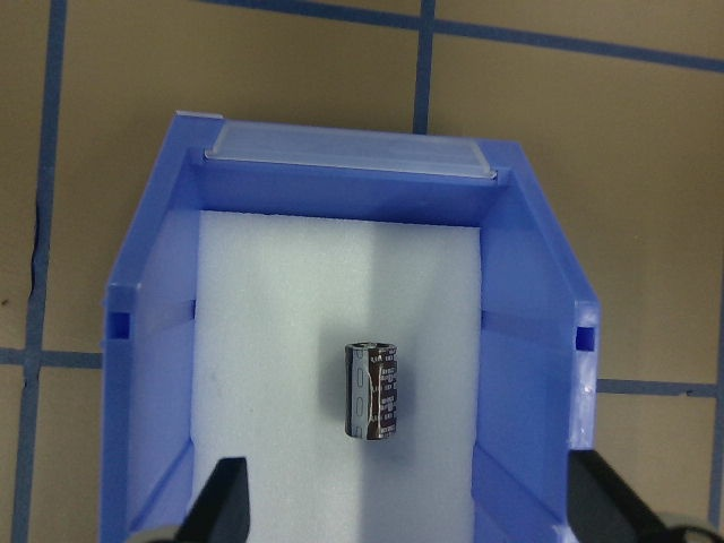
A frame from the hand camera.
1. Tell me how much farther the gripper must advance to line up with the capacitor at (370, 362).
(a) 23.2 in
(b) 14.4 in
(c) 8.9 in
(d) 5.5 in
d
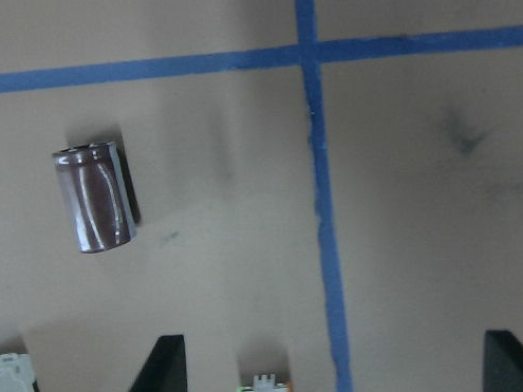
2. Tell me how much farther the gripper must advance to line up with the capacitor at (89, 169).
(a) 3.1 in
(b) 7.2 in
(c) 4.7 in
a
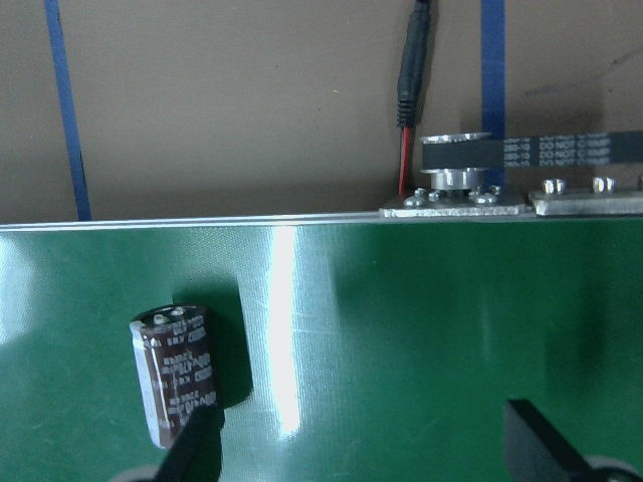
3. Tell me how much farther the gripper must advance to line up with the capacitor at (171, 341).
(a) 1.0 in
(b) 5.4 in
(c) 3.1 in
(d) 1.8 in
a
